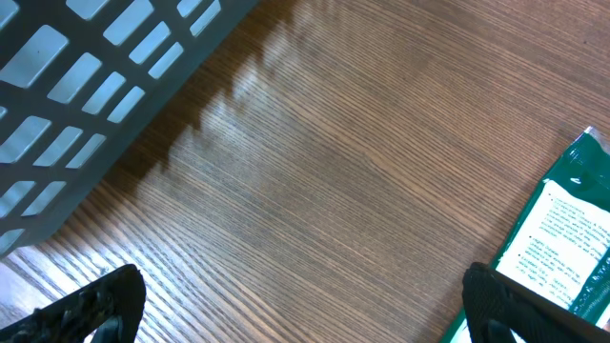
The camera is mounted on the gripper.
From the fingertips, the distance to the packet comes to 19.9cm.
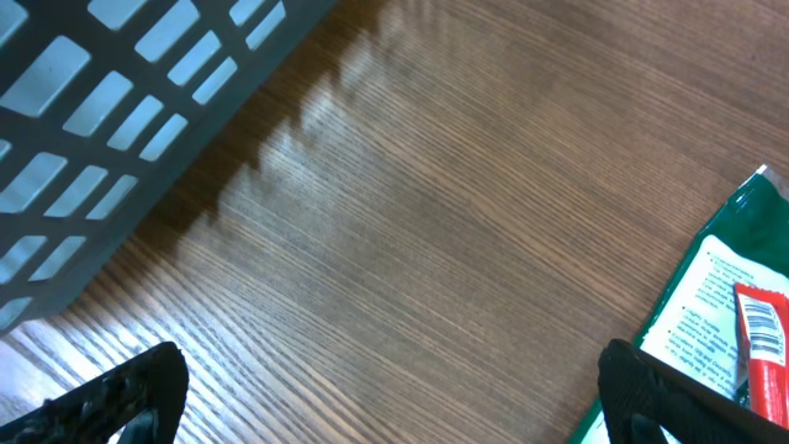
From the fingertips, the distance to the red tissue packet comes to 20.9cm.
